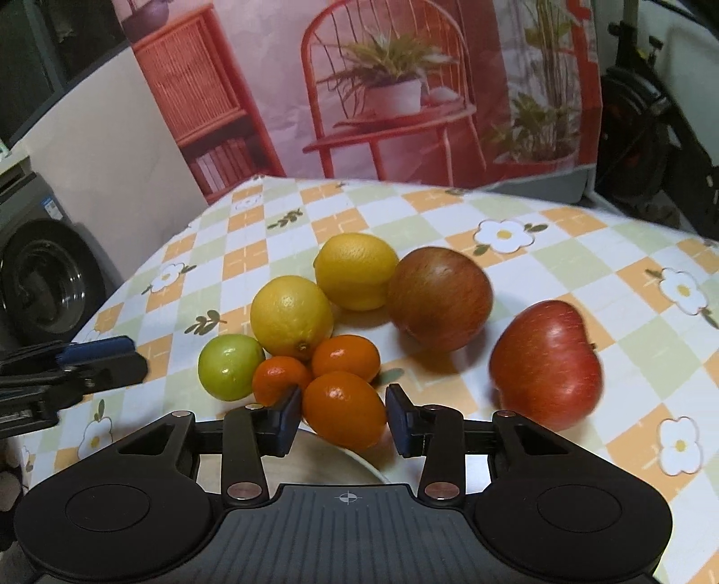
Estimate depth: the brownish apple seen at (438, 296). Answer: 7.1 inches
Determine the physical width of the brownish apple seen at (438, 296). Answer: 2.5 inches
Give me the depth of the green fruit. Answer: 8.0 inches
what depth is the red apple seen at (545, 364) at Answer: 5.1 inches
